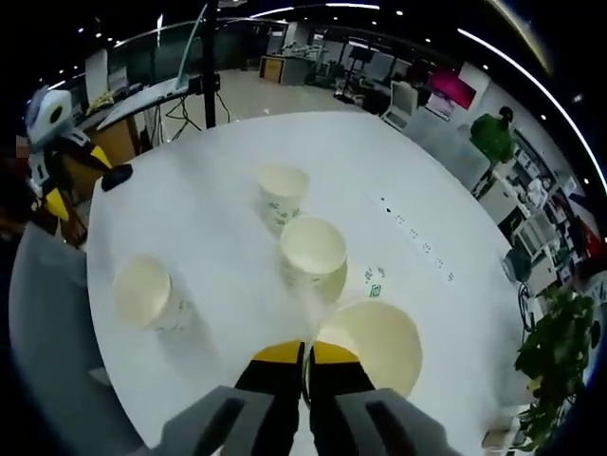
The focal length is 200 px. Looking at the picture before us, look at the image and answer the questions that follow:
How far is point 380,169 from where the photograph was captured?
0.503 metres

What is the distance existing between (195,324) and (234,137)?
46.7 centimetres

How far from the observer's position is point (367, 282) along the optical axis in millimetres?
218

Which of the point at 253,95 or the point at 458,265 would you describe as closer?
the point at 458,265

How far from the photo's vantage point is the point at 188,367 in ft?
0.577

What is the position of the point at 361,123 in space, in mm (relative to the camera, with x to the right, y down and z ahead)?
(245, -516, 717)

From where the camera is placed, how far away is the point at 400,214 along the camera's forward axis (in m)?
0.409

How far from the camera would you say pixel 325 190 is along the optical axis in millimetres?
394

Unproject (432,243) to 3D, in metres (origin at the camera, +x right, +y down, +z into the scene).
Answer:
(0.285, 0.001, 0.382)

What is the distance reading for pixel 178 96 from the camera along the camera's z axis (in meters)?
0.315

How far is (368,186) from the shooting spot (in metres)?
0.438

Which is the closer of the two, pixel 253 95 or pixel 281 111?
pixel 281 111

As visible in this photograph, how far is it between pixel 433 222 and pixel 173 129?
2648 millimetres

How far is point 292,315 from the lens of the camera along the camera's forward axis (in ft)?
0.803

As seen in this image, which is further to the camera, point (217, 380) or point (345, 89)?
point (345, 89)

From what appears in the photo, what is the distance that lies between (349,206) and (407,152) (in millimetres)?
499

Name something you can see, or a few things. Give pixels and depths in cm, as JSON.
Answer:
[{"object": "paper cup", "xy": [373, 343], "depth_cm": 13.6}]

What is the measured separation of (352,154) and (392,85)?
1644mm
